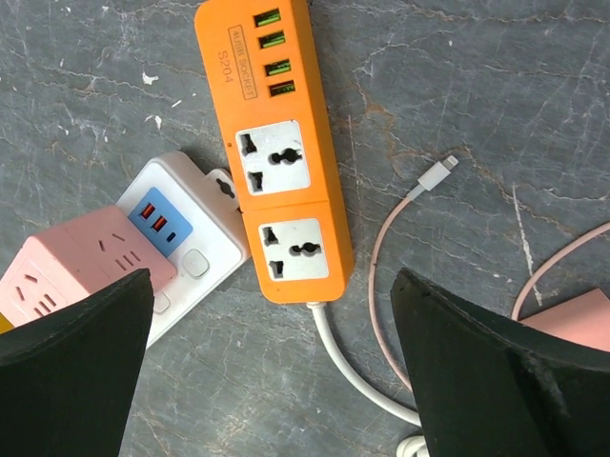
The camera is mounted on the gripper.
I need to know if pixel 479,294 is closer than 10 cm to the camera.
No.
